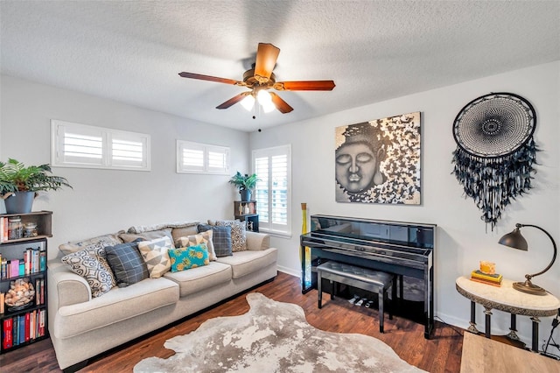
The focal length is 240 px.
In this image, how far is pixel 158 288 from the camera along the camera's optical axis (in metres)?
2.40

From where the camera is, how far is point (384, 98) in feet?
9.95

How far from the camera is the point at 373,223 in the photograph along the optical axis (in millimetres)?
3088

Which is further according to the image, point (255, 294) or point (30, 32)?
point (255, 294)

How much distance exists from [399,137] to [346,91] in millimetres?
886

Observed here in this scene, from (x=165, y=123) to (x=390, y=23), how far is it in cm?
321

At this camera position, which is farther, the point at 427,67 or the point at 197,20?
the point at 427,67

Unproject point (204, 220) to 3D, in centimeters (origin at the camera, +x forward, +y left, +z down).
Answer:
(413, 132, 59)

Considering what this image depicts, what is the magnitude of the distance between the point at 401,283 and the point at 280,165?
257 cm

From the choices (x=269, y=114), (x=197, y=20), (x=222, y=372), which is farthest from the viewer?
(x=269, y=114)

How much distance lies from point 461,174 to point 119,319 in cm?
370

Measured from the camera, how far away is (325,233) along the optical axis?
11.4 feet

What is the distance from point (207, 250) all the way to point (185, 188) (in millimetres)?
1213

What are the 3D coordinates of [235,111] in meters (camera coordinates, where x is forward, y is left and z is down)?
(3.54, 0.66, -1.12)

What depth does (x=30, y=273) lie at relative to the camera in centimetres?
230

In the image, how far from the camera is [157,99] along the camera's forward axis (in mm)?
3045

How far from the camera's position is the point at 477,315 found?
2.50 m

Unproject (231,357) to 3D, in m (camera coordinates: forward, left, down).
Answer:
(2.08, 0.43, 1.50)

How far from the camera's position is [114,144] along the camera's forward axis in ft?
10.2

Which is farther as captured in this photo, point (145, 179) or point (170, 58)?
point (145, 179)

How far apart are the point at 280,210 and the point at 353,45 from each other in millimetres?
2956

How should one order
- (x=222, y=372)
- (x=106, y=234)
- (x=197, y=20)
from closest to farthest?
1. (x=197, y=20)
2. (x=222, y=372)
3. (x=106, y=234)

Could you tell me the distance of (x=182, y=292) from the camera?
2580 mm
